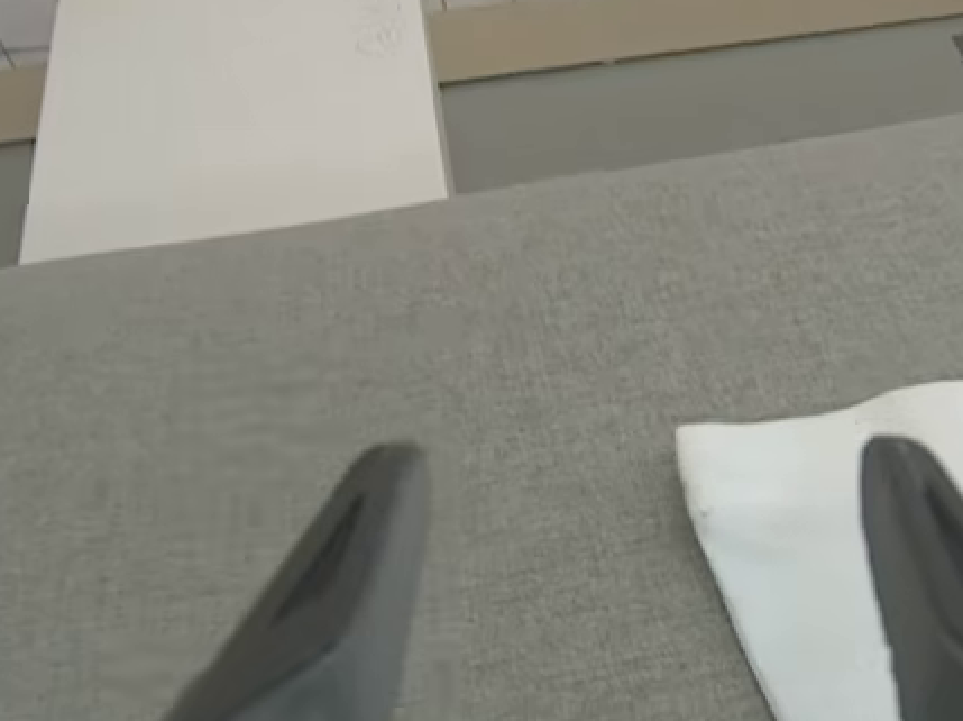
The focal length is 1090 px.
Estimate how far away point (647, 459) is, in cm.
22.5
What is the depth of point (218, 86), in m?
0.612
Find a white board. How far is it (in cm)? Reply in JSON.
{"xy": [234, 88], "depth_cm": 61.2}
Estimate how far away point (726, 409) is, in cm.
23.2
